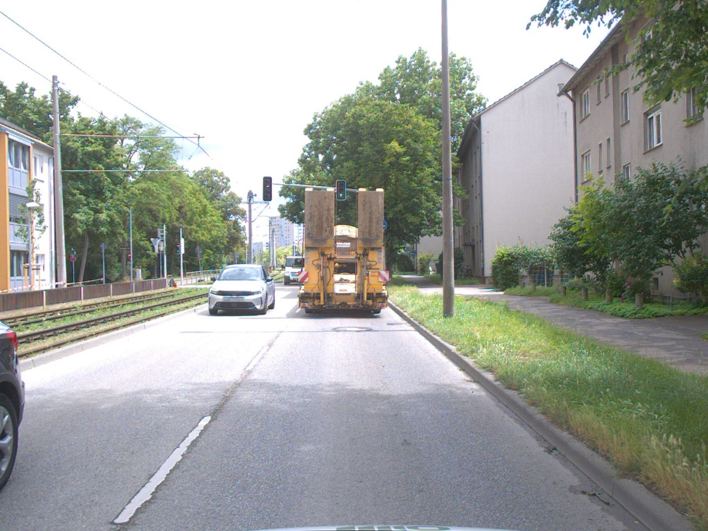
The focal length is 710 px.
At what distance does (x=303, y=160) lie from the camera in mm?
53371

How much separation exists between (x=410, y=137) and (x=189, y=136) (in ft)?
40.1

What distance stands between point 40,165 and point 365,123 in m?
18.5

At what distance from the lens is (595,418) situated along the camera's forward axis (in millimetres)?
5817

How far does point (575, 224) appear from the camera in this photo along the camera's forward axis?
2106 centimetres

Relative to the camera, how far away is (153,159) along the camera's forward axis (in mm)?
66967

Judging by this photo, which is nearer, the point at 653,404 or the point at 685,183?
the point at 685,183

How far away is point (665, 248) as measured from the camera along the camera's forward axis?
18.2 meters

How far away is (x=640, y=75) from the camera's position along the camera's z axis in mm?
7066

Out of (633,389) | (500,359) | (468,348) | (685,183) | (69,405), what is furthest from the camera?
(468,348)

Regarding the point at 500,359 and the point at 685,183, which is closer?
the point at 685,183

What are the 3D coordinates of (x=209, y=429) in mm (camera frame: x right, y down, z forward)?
(-1340, 1454, 6642)

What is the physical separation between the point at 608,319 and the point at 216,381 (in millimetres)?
10207

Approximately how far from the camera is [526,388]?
7370mm

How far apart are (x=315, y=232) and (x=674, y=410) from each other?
14.2m

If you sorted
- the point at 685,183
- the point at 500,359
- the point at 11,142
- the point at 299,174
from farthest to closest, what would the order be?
the point at 299,174
the point at 11,142
the point at 500,359
the point at 685,183

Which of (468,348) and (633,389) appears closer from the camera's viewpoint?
(633,389)

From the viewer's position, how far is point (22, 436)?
16.4 ft

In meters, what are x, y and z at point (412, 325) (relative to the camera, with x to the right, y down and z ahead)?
(1.45, 1.40, 17.65)

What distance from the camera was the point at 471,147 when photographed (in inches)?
1967

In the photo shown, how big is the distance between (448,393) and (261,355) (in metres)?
4.30

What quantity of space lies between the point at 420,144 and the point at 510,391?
36.2 m

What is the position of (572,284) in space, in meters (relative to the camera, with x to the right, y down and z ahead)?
(8.81, 0.73, 28.76)
